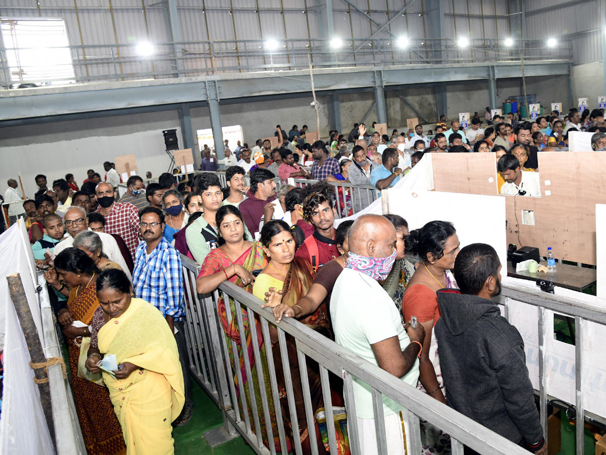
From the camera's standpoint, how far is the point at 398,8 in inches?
916

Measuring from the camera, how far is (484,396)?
213 cm

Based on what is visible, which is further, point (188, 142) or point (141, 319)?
point (188, 142)

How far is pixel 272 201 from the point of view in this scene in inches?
199

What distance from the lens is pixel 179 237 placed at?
4.23m

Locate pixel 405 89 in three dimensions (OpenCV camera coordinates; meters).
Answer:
(5.18, -6.97, 23.00)

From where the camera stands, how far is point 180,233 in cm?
425

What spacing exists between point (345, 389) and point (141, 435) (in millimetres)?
1629

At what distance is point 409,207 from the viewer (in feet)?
12.4

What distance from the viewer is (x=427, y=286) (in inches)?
100

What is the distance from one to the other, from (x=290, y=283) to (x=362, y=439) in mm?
931

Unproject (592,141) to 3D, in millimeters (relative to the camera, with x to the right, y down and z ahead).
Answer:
(4178, -1237, 6590)

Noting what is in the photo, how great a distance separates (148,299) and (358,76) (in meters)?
14.9

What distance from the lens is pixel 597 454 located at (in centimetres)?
263

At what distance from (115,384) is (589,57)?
29.4 meters

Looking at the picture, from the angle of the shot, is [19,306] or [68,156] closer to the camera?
[19,306]

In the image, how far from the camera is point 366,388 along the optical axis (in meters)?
2.08

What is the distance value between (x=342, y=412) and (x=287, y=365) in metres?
0.44

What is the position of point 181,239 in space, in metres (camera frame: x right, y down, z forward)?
(-1.12, 0.11, 4.18)

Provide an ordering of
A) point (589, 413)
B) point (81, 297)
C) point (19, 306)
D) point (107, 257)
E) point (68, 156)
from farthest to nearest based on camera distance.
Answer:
point (68, 156), point (107, 257), point (81, 297), point (589, 413), point (19, 306)

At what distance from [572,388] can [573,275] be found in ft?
5.72

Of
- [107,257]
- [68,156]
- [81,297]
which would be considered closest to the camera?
[81,297]

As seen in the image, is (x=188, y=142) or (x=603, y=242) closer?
(x=603, y=242)
